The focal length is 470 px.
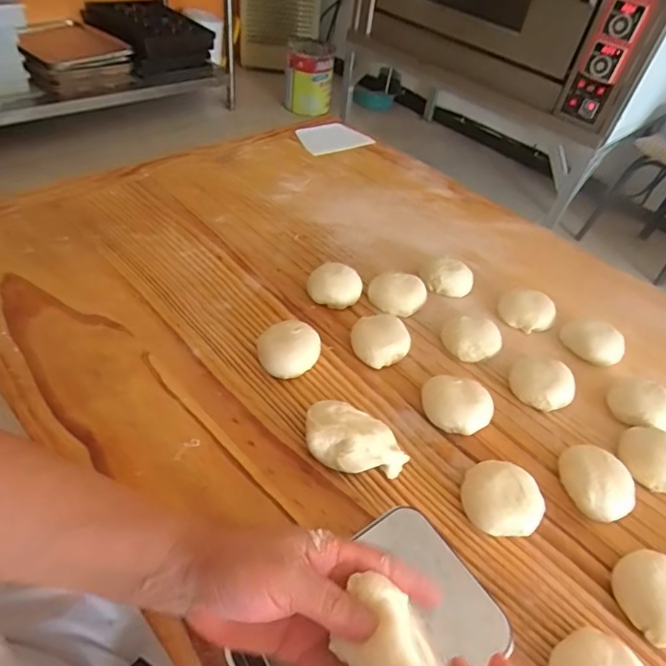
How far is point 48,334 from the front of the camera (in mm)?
518

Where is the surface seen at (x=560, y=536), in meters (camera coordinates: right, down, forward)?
(0.200, 0.180, 0.415)

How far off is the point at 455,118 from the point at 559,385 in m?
2.295

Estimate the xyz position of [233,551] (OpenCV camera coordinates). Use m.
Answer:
(-0.052, 0.114, 0.246)

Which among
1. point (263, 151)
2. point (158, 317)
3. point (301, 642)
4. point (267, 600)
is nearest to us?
point (267, 600)

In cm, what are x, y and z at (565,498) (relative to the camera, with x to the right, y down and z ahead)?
(21.7, 15.4, 43.9)

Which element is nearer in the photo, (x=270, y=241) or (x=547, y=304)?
(x=547, y=304)

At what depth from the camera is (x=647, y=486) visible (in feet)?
1.491

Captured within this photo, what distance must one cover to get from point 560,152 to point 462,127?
1.098m

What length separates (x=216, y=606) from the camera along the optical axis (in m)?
0.244

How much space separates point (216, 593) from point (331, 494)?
191mm

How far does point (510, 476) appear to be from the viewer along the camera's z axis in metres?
0.422

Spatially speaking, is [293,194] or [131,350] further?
[293,194]

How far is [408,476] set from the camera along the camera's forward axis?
0.445 metres

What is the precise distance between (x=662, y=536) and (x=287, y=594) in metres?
0.378

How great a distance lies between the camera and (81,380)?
481mm

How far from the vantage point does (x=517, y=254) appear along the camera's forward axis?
704 millimetres

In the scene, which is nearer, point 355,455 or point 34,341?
point 355,455

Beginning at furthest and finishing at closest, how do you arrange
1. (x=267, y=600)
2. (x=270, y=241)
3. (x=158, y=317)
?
(x=270, y=241) → (x=158, y=317) → (x=267, y=600)

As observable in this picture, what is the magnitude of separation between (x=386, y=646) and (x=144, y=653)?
455 millimetres

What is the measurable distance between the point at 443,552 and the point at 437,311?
31.2cm

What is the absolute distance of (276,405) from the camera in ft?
1.586

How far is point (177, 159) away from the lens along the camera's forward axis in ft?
2.712
